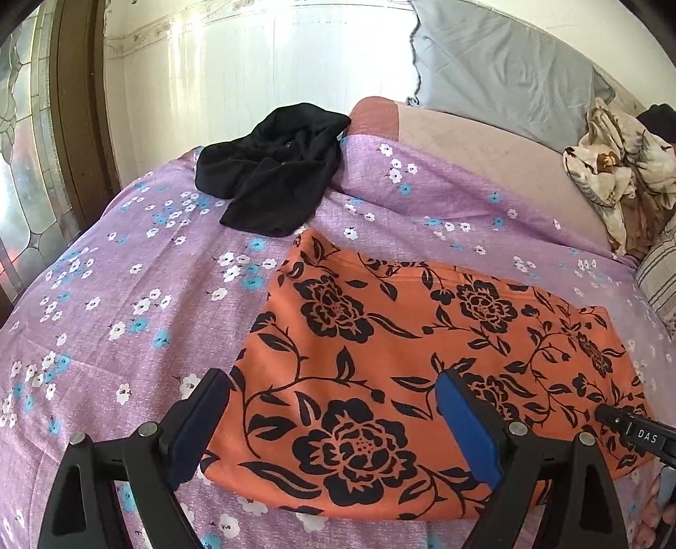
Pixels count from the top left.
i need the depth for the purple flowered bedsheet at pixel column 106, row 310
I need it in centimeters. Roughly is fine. approx. 25 cm
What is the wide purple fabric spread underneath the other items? It is a bedsheet.
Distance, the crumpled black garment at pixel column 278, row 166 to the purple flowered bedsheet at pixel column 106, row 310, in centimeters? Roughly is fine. approx. 33 cm
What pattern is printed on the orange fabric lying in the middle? It has black flowers with leafy, curling vines.
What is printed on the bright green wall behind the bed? The wall behind the bed is not bright green; it is a pale, whitish colour.
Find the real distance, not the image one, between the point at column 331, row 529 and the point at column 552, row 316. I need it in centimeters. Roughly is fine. approx. 33 cm
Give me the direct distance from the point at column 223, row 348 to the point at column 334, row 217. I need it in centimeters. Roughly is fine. approx. 26 cm
